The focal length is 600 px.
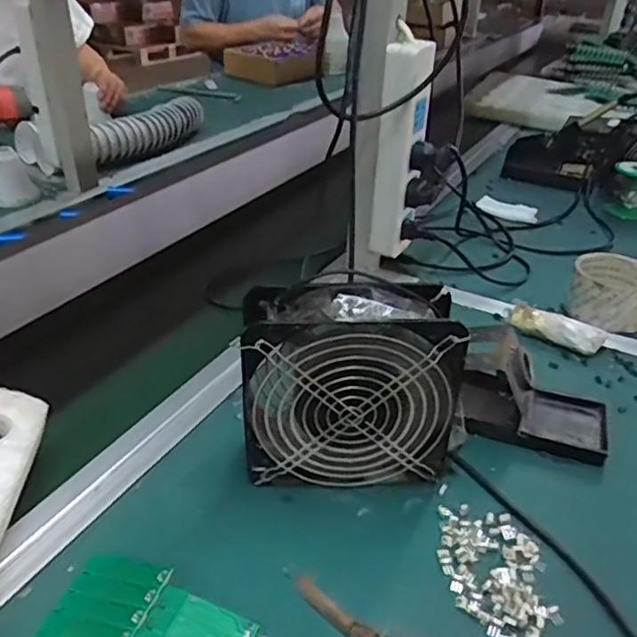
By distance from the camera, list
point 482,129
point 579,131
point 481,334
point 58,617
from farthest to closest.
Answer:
point 482,129, point 579,131, point 481,334, point 58,617

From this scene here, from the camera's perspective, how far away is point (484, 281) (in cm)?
70.6

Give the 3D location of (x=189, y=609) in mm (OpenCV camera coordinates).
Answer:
(-78, 176, 363)

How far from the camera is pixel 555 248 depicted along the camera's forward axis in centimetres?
82.4

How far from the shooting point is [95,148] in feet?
3.16

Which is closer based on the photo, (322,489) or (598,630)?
(598,630)

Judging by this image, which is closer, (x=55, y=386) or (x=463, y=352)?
(x=463, y=352)

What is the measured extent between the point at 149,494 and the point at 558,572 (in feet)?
0.96

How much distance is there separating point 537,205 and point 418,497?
0.65 metres

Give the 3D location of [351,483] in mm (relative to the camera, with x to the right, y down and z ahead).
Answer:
(25, 124, 453)

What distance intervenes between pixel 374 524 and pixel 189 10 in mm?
1923

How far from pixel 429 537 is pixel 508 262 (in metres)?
0.46

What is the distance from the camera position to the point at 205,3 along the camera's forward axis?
6.276 feet

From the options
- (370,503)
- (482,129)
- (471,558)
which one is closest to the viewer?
(471,558)

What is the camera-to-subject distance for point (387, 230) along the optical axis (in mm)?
685

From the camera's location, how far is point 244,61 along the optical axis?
5.566ft

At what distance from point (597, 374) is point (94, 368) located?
589mm

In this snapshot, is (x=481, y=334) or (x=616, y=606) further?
(x=481, y=334)

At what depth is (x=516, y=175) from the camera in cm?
105.7

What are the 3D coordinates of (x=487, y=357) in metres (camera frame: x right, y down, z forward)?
(0.137, 0.031, 0.488)

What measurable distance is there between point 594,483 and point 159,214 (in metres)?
0.56

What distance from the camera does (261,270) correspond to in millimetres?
774

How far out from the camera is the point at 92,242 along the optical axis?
2.445ft
